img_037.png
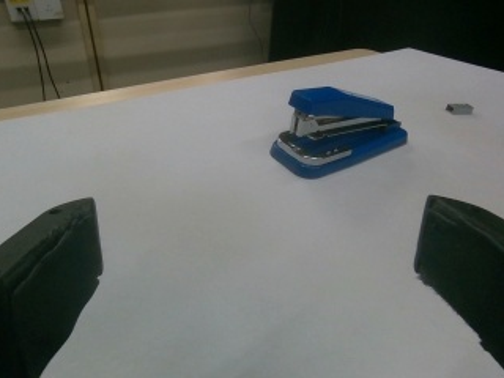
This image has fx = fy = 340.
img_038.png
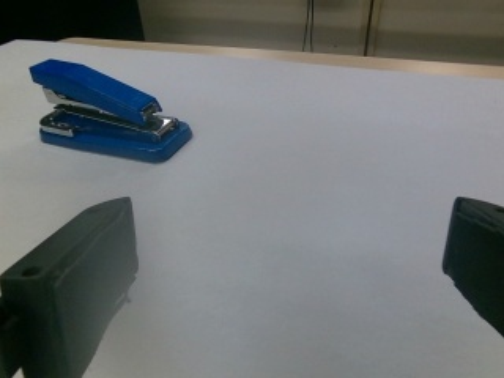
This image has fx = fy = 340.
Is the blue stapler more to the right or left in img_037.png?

right

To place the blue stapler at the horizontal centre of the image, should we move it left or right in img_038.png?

right

